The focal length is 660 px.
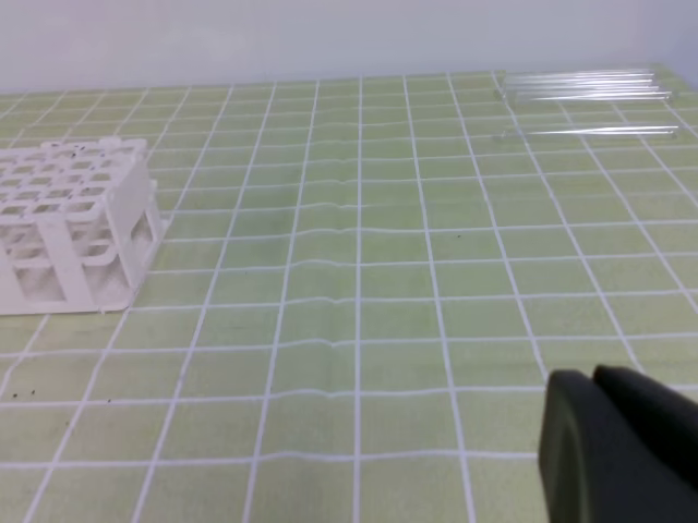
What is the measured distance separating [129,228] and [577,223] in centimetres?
29.4

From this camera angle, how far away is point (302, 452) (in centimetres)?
30.1

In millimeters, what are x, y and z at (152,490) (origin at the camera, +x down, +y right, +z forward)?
(91, -80, 289)

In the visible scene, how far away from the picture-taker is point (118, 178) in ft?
1.32

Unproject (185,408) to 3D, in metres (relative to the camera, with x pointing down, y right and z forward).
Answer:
(0.063, -0.075, 0.329)

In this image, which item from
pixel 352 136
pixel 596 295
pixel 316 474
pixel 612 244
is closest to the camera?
pixel 316 474

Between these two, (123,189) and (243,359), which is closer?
(243,359)

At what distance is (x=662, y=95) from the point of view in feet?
2.10

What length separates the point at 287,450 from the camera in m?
0.30

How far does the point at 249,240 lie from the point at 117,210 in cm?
9.8

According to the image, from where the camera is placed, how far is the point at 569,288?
39.4cm

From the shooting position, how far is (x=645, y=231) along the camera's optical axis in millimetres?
442

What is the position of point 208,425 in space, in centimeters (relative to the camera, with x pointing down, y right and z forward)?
(6.9, -6.1, 31.8)

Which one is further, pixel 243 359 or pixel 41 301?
pixel 41 301

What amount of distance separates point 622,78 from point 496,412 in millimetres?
499

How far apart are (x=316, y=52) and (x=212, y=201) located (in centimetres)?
30.1

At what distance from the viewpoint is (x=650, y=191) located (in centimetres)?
48.6

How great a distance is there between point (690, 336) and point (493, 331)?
3.99 inches

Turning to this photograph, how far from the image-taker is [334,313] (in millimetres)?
386

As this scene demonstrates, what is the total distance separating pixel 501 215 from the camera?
0.47 metres

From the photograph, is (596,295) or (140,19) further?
(140,19)

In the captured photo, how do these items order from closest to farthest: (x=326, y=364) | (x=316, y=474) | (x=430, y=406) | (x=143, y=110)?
1. (x=316, y=474)
2. (x=430, y=406)
3. (x=326, y=364)
4. (x=143, y=110)

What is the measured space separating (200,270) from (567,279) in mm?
230
